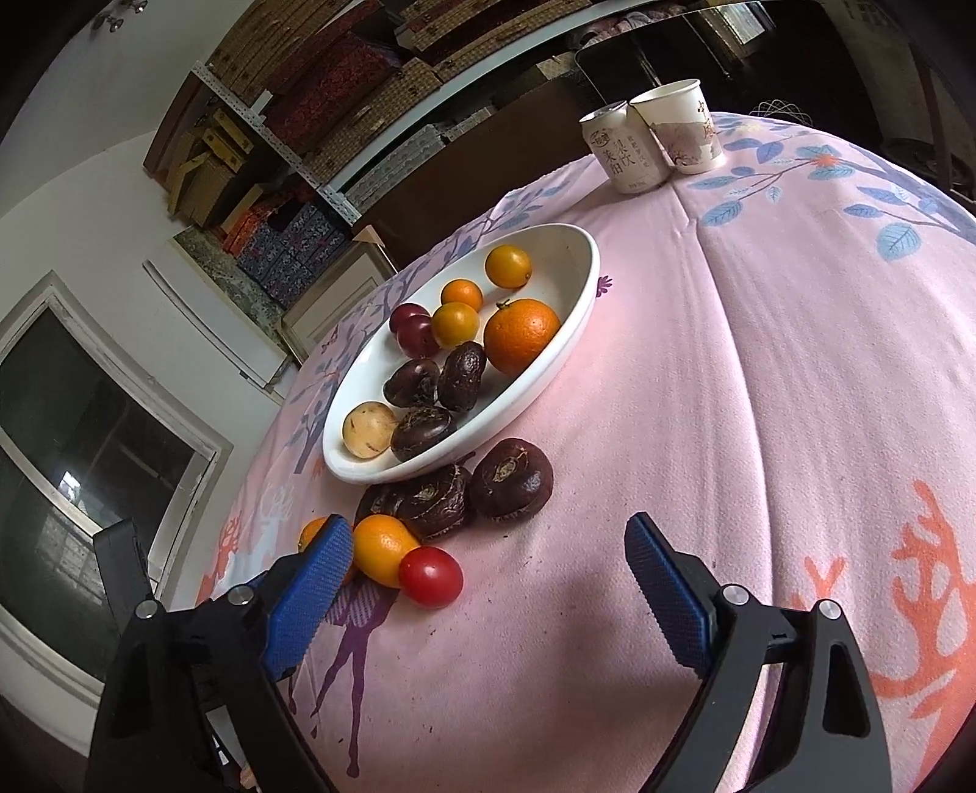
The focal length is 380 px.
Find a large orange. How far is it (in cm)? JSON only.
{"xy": [523, 326], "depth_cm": 18.8}
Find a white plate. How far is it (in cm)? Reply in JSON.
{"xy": [564, 254], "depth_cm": 26.5}
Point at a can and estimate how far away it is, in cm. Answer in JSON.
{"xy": [618, 136], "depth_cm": 25.5}
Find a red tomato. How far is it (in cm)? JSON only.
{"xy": [432, 579], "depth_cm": 14.9}
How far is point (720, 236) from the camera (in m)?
0.19
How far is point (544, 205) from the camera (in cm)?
41.5
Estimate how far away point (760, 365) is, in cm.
13.0
